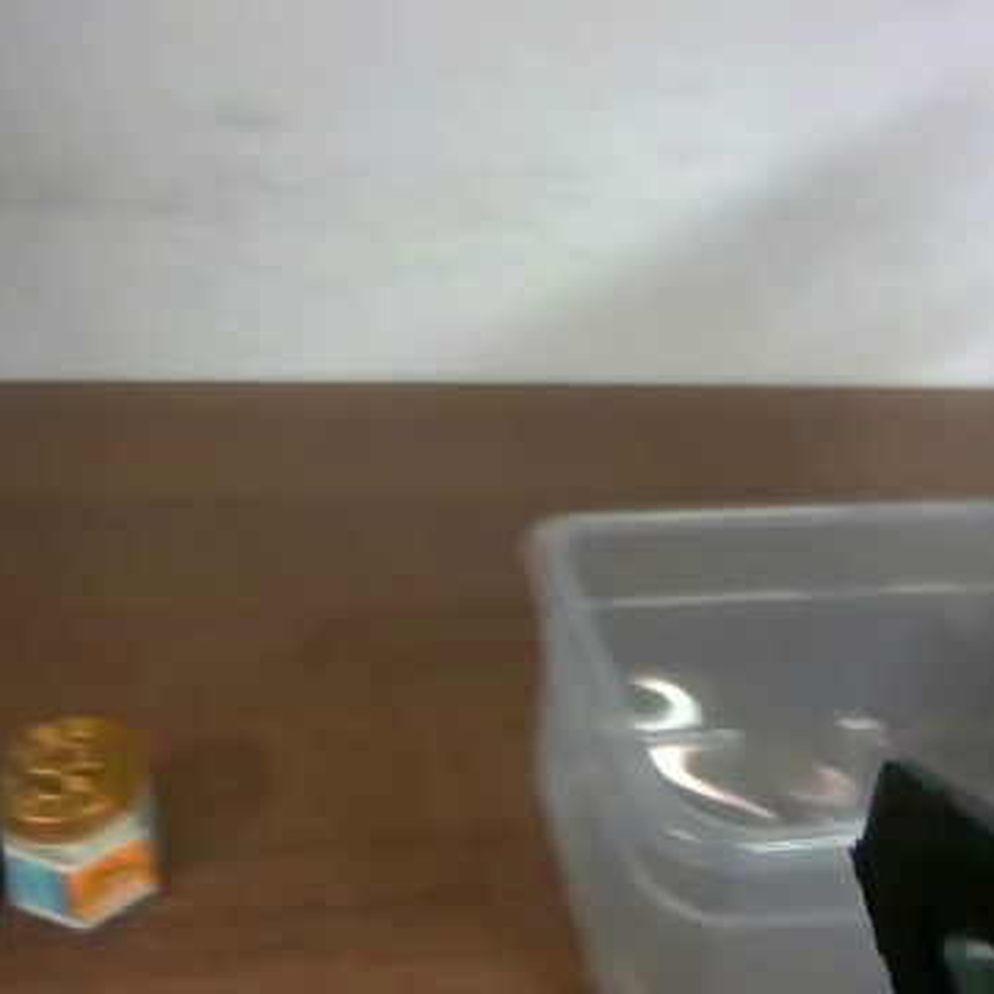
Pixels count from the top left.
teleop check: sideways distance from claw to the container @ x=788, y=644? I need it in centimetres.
Right 12.7 centimetres.
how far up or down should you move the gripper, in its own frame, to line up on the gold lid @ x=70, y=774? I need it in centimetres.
Down 10.9 centimetres.
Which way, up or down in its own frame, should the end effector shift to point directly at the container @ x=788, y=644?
Down.
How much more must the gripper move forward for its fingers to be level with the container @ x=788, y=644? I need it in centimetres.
20.1 centimetres.
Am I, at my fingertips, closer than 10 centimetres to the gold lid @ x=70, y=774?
No.
